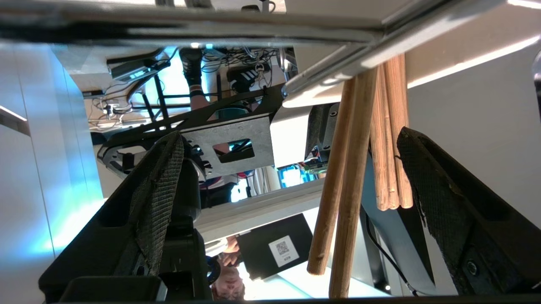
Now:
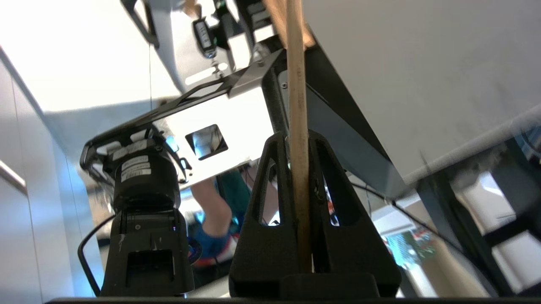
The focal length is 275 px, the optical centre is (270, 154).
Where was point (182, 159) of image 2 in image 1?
[205, 162]
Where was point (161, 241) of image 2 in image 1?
[180, 262]
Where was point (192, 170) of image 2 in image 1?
[211, 169]
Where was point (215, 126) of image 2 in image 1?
[248, 139]
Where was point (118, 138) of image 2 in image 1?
[141, 143]
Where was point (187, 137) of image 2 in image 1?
[214, 146]
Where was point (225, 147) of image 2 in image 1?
[252, 155]
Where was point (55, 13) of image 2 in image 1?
out of view
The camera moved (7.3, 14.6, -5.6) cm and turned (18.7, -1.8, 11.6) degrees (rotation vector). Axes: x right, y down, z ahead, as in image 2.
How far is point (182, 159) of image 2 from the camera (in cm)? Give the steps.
Match in image 1: (205, 162)
Lens distortion: small
With the camera's turn undone = (205, 162) rotated by (-18.7, 1.8, -11.6) degrees = (222, 268)
Parallax in y = 268 - 159 = 109 px
Pixels from centre = 268 - 154 = 114 px
Depth = (focal length * move down - pixels from centre * move ahead) / parallax = (275 * 14.6 - 114 * (-5.6)) / 109 = (4015 - (-638.4)) / 109 = 4653.4 / 109 = 42.7 cm
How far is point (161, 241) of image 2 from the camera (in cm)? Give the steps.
Match in image 1: (180, 262)
Lens distortion: small
With the camera's turn undone = (180, 262) rotated by (-18.7, 1.8, -11.6) degrees = (209, 404)
Parallax in y = 404 - 241 = 163 px
Pixels from centre = 404 - 154 = 250 px
Depth = (focal length * move down - pixels from centre * move ahead) / parallax = (275 * 14.6 - 250 * (-5.6)) / 163 = (4015 - (-1400)) / 163 = 5415 / 163 = 33.2 cm
